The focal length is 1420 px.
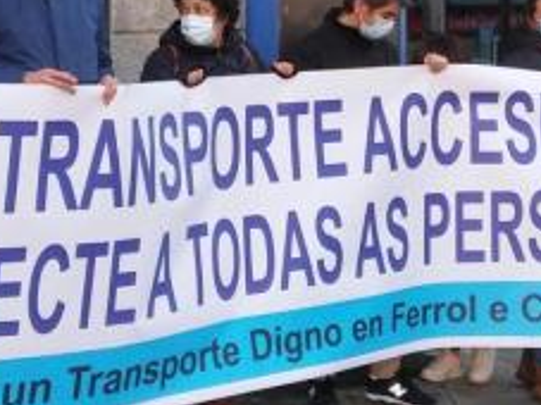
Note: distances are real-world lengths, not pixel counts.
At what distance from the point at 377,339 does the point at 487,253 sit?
0.57 metres

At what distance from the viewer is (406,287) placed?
5388 mm

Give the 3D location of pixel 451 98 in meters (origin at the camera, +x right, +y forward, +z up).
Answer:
(0.68, 5.42, 0.39)

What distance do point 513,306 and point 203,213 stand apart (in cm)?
142

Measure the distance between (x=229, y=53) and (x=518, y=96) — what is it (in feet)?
3.86

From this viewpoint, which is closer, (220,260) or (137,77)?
(220,260)

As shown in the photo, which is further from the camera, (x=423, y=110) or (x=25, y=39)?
(x=423, y=110)

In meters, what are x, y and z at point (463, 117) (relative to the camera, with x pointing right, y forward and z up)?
(0.72, 5.45, 0.32)

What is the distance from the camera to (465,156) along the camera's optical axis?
5.47 m

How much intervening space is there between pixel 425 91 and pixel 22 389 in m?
1.94

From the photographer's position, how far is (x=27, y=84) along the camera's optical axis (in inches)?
171

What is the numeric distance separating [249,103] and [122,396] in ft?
3.59

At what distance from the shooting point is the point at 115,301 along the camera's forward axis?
456 cm

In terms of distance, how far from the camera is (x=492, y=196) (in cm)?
552

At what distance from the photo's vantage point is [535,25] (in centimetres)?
577

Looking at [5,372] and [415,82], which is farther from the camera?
[415,82]

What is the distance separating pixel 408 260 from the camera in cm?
537

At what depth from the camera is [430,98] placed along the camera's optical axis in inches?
212

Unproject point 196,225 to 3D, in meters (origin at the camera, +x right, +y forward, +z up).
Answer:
(-0.25, 4.78, -0.08)

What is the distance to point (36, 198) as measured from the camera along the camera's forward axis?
436cm

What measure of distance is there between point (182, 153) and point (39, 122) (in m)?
0.57
